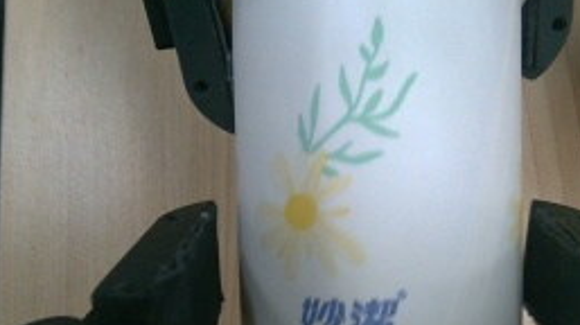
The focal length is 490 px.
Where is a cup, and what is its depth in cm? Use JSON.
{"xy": [378, 30], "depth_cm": 6.8}
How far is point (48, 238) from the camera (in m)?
0.179
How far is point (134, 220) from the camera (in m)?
0.181
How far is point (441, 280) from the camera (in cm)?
7.3
